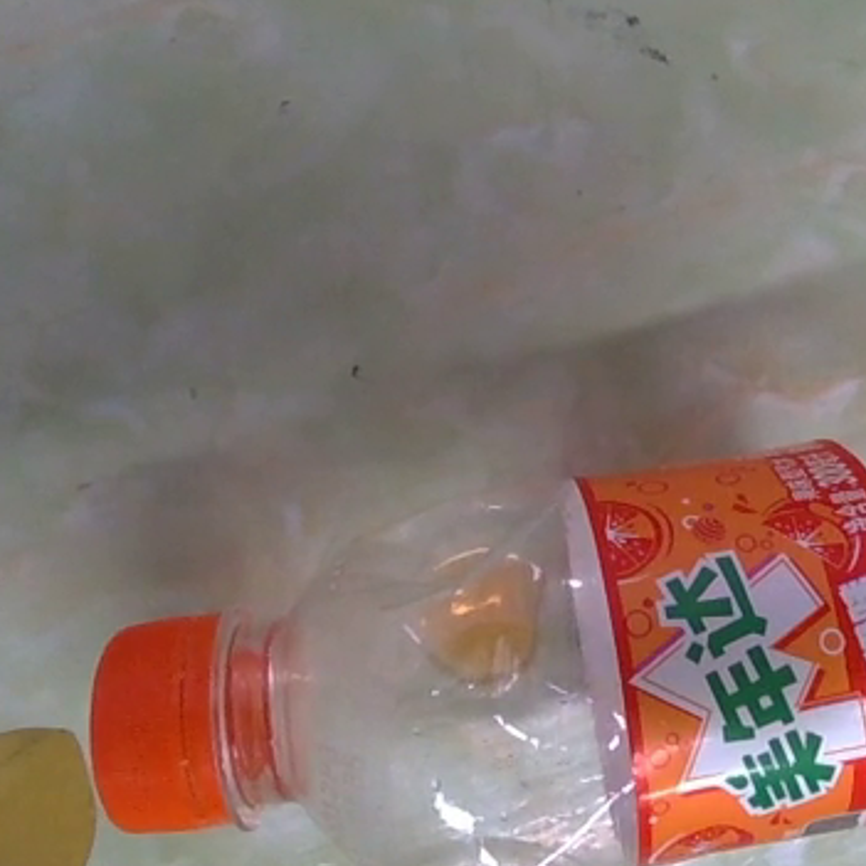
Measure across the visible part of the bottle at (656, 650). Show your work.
Actual span ≈ 5.2 cm
Endpoints: (628, 475), (689, 855)
Span in pixels = √((689 - 628)² + (855 - 475)²) = 385 px
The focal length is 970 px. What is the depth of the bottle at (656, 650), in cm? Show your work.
Distance = focal length × actual span / span in pixels = 970 × 5.2 / 385 = 13.1 cm
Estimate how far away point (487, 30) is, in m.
0.171
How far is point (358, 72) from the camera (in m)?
0.169
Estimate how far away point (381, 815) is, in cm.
12.4
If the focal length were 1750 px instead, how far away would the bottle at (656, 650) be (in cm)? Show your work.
Distance = focal length × actual span / span in pixels = 1750 × 5.2 / 385 = 23.6 cm
